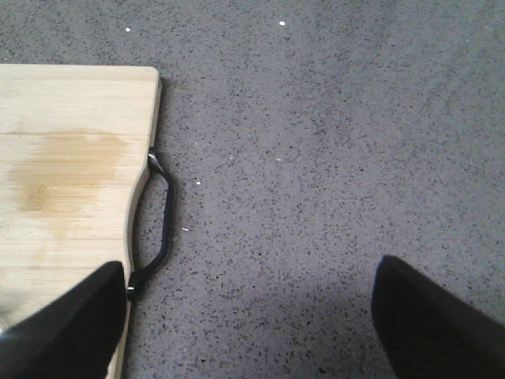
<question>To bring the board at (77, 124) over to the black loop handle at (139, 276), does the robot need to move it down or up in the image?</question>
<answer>down</answer>
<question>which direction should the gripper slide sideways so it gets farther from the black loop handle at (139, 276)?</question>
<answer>right</answer>
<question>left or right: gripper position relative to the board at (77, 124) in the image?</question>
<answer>right</answer>
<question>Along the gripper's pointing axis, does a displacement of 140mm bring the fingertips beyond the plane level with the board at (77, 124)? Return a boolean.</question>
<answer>false</answer>
